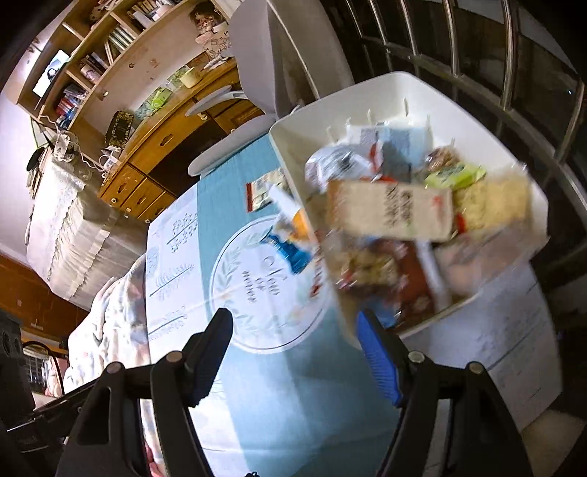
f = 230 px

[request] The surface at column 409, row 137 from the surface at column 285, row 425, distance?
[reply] 426 mm
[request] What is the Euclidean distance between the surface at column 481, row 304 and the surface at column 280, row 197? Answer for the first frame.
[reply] 287 mm
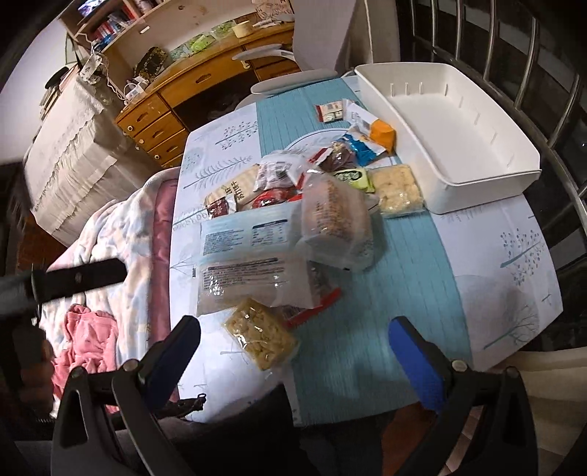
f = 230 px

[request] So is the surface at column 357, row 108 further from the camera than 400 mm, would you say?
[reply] no
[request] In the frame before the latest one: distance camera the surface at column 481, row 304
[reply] 185 mm
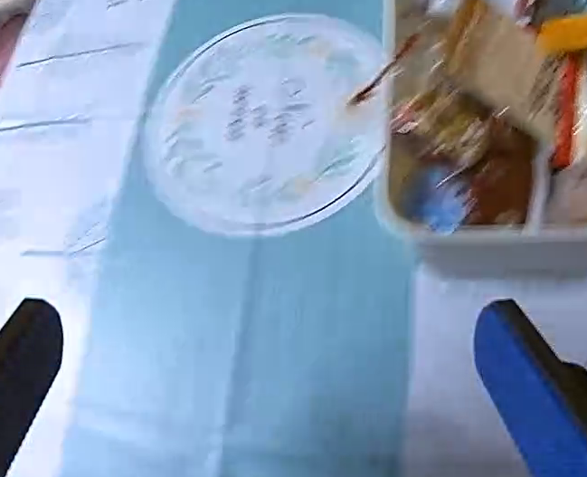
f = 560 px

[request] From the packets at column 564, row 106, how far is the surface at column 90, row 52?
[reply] 438 mm
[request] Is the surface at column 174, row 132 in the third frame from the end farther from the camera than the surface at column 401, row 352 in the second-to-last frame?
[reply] yes
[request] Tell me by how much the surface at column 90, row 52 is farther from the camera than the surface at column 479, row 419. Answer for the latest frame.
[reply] 199 mm
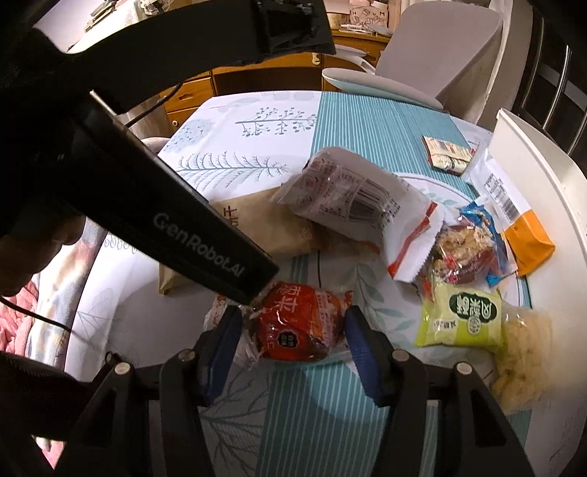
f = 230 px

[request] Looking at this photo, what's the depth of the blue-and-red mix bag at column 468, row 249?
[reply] 122 mm
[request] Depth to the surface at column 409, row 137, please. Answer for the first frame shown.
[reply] 259 mm
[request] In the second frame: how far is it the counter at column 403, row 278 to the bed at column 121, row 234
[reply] 849 mm
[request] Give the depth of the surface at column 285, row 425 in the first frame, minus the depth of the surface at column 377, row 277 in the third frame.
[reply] -128 mm
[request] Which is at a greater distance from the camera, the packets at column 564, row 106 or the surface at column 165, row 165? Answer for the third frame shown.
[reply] the surface at column 165, row 165
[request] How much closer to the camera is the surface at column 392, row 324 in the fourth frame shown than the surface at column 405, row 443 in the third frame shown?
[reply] 182 mm
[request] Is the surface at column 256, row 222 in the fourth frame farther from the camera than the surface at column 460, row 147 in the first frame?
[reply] no
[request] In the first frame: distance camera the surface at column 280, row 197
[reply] 291 mm
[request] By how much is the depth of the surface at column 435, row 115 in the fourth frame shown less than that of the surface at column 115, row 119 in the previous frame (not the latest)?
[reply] 169 mm
